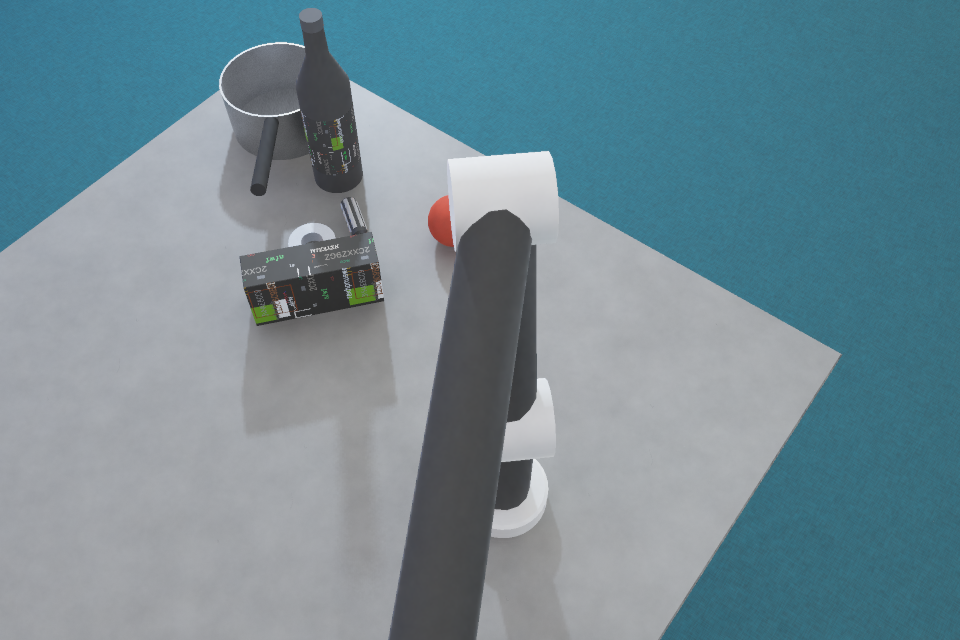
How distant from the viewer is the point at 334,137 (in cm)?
133.1

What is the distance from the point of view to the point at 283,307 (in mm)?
1267

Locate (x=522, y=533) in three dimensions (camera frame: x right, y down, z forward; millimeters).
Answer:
(51, 258, 1114)

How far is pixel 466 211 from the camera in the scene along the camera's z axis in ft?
2.595

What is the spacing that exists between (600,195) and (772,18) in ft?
2.859

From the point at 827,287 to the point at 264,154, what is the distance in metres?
1.373

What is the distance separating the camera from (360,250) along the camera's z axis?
124.8 cm

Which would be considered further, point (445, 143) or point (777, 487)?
point (777, 487)

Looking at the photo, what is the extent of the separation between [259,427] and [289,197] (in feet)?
1.303

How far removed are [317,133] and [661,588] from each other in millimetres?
774

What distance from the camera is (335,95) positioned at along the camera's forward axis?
4.183 feet

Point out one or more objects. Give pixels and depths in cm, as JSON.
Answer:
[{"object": "box", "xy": [312, 278], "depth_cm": 123.1}, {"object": "pot", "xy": [265, 93], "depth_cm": 154.6}]

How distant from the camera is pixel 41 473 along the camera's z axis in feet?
3.810

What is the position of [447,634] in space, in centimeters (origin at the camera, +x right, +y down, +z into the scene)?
(-2.3, 22.4, 65.7)

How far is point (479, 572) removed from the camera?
2.257 feet

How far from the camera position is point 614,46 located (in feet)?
8.473

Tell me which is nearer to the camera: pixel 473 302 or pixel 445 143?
pixel 473 302

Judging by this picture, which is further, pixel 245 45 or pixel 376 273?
pixel 245 45
